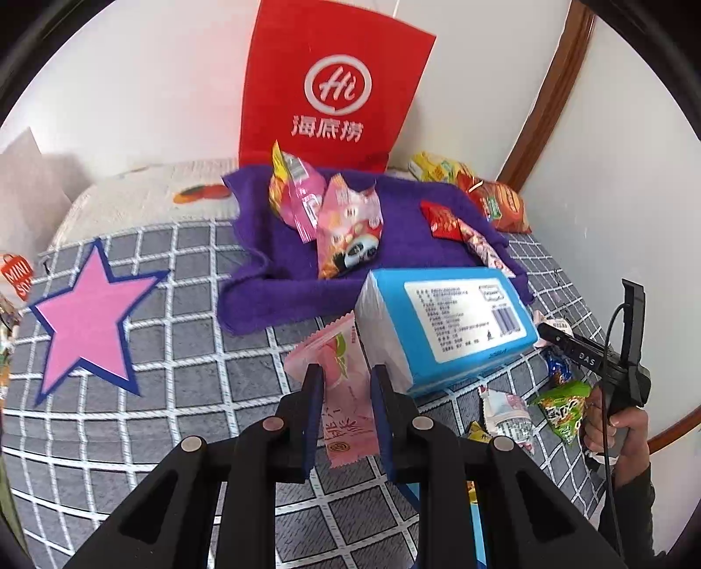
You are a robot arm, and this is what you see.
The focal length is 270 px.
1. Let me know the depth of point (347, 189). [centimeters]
21.2 centimeters
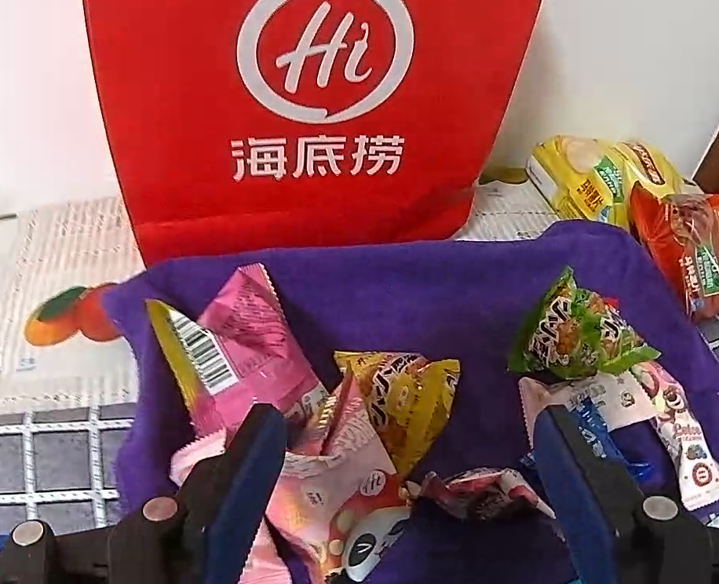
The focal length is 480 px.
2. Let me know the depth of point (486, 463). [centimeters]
24.3 centimeters
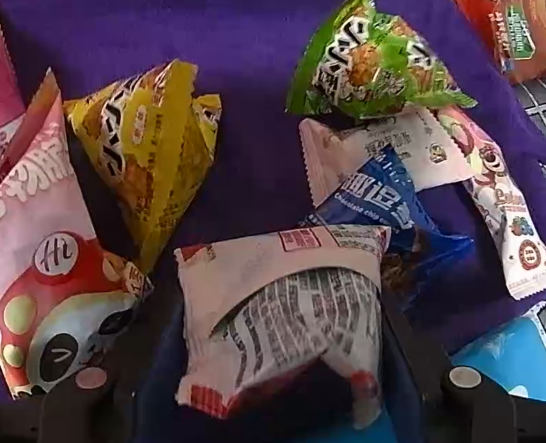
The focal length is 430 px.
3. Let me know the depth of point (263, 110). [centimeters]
20.0 centimeters
